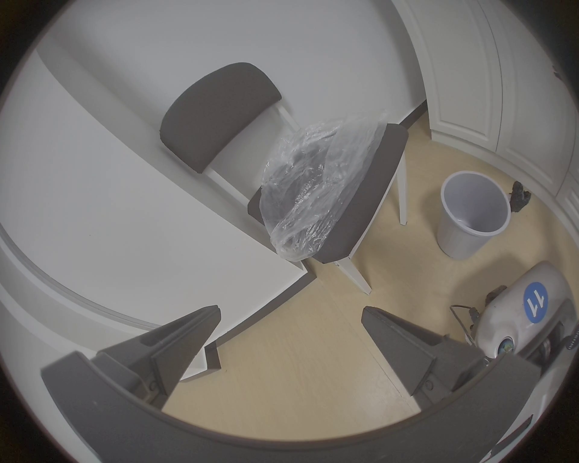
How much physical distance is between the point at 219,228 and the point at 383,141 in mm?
446

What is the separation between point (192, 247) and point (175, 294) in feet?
0.76

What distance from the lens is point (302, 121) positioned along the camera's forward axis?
0.56 m

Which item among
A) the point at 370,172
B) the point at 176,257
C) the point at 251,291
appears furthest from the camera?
the point at 251,291

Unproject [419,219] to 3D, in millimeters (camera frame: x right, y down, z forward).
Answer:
(555, -54, 546)

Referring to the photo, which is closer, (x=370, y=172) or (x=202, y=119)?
(x=370, y=172)

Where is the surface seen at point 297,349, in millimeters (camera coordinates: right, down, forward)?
(34, 503, 573)

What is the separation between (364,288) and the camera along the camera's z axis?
466 millimetres

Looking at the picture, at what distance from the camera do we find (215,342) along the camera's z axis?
2.516ft

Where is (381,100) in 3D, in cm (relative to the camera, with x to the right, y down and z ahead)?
(50.1, -72.2, 61.0)

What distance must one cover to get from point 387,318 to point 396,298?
562 millimetres

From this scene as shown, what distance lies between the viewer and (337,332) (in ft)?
1.74

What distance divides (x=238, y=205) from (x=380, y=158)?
0.43 metres

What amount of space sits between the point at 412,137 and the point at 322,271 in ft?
3.33

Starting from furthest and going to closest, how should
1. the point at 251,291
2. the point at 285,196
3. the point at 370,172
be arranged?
the point at 251,291
the point at 285,196
the point at 370,172

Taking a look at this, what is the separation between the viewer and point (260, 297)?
0.64 meters

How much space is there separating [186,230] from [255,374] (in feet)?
2.49

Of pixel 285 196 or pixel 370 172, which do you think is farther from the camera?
pixel 285 196

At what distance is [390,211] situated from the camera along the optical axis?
644 millimetres

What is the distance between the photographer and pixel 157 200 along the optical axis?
275 millimetres

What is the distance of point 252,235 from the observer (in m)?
0.45

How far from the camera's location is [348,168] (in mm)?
256

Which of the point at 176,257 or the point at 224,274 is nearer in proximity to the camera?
the point at 176,257
